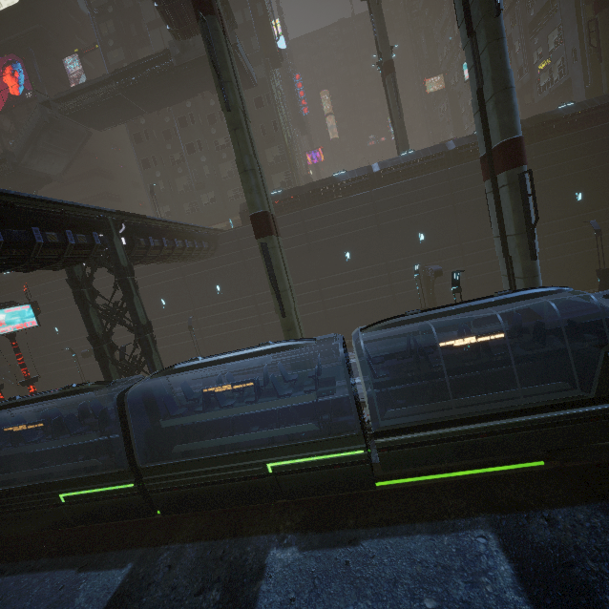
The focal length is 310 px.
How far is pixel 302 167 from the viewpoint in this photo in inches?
2206

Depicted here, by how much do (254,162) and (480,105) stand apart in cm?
966

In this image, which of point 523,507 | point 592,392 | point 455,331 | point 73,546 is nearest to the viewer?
point 592,392

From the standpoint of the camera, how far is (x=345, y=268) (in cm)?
2641

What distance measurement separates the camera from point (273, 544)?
10.1 meters

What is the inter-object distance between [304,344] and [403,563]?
6738 mm

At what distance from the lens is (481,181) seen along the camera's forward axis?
23773 mm

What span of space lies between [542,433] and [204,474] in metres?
10.7

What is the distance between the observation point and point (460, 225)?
24.7 metres

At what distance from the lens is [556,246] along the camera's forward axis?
2387 centimetres

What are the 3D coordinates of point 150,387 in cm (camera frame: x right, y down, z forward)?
(-611, 327, 1209)

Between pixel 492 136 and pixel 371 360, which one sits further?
pixel 492 136

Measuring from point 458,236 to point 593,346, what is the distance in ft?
55.2

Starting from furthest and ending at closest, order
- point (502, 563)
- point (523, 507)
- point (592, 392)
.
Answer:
1. point (523, 507)
2. point (592, 392)
3. point (502, 563)

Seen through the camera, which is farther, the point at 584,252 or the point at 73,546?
the point at 584,252

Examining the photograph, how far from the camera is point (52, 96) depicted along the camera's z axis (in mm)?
38765

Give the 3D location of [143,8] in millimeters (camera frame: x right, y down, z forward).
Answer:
(-17954, -33051, 34053)

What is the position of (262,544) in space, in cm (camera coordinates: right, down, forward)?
(-139, 803, 1021)

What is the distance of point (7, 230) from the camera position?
33.2 ft

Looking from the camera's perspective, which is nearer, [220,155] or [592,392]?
[592,392]

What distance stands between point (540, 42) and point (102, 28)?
1951 inches

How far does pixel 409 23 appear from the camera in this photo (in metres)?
63.9

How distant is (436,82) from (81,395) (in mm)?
77424
